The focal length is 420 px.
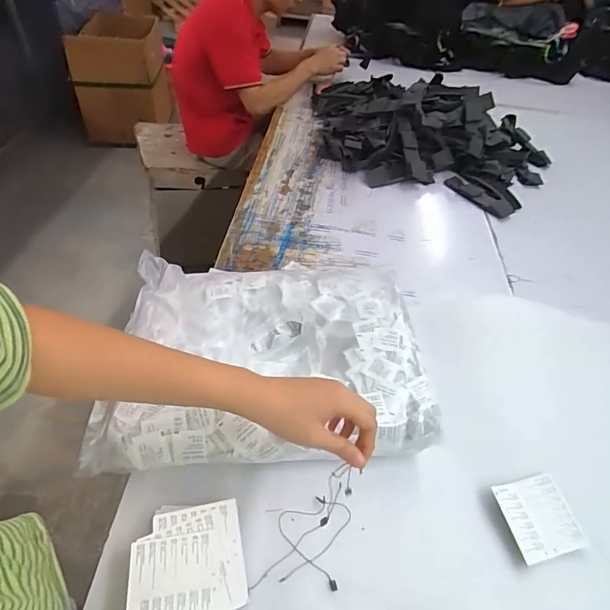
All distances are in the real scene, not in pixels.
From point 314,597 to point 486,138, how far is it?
1204 millimetres

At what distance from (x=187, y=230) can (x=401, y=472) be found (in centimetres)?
193.7

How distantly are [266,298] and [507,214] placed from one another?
0.731 metres

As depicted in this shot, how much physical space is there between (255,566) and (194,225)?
6.412 ft

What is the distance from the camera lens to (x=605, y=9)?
194.2 centimetres

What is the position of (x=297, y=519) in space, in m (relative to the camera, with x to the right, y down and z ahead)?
(-0.009, 0.264, 0.517)

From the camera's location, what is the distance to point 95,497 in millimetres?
1253

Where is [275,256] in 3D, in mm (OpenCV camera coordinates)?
(-62, -101, 887)

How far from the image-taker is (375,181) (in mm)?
1143

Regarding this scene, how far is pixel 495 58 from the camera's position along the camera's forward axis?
1.938m

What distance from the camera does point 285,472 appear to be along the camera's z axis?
55.4cm

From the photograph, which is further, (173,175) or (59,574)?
(173,175)

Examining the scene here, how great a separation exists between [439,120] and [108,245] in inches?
69.83

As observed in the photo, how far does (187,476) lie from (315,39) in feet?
8.034

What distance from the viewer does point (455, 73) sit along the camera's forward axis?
187.4 centimetres

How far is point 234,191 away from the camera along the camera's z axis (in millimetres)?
2068

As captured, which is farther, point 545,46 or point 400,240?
point 545,46

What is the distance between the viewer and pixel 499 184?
3.797 ft

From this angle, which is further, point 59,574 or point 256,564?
point 256,564

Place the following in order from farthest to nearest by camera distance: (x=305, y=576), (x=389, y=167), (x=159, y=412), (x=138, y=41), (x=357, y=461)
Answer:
(x=138, y=41)
(x=389, y=167)
(x=159, y=412)
(x=305, y=576)
(x=357, y=461)

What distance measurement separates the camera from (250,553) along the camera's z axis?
48.9cm

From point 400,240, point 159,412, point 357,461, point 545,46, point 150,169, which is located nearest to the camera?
point 357,461

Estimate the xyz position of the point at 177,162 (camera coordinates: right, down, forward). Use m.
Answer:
(-0.504, -0.563, 1.679)
